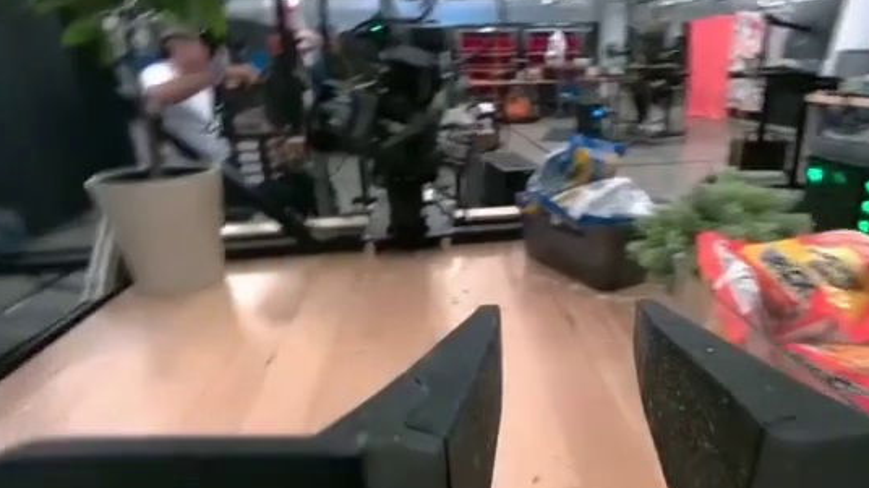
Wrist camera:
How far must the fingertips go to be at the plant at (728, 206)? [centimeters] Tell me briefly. About 38.4 cm straight-line.
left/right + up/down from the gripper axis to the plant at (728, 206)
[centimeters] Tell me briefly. Go 17.5 cm to the right and 6.9 cm down.
